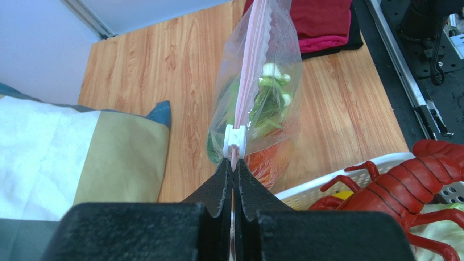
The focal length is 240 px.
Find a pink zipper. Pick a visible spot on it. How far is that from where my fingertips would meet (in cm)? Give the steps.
Where the fingertips would meet: at (234, 162), depth ≈ 14.9 cm
Pink zipper: at (258, 36), depth ≈ 15.2 cm
Ahead = object depth − fingertip depth = 15.2 − 14.9 = 0.3 cm
Right of the fingertips ≈ 1.6 cm
Down from the fingertips ≈ -8.1 cm
Distance = √(ahead² + right² + down²) = √(0.3² + 1.6² + (-8.1)²) = 8.3 cm
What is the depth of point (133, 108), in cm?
55.7
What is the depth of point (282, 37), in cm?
17.4
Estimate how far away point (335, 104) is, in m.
0.426
